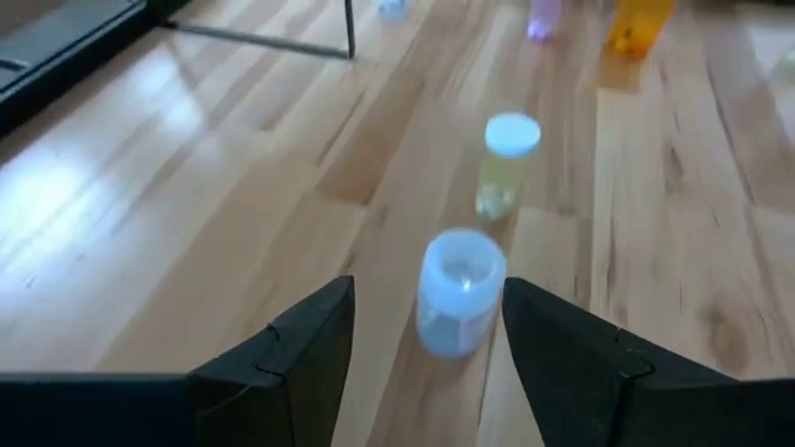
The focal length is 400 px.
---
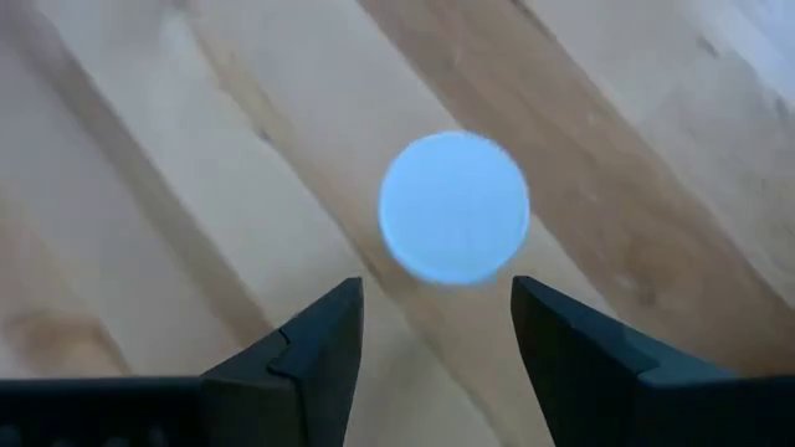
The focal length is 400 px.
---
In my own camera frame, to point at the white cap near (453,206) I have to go up.
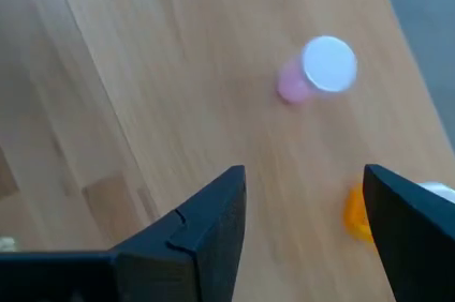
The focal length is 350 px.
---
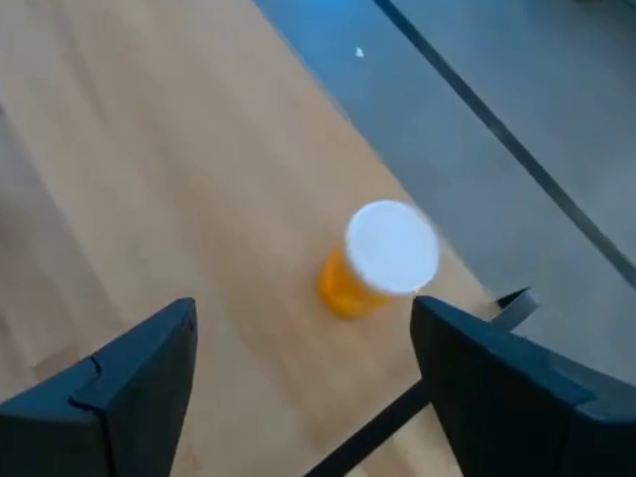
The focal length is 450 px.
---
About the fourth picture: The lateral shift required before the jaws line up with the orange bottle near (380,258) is 1.5 inches right.
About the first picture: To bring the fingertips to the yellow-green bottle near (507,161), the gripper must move 1.7 inches right, 0.7 inches up and 4.2 inches forward.
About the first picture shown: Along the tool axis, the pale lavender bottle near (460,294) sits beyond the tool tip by 1.5 inches.
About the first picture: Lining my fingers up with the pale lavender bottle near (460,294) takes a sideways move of 0.5 inches right.
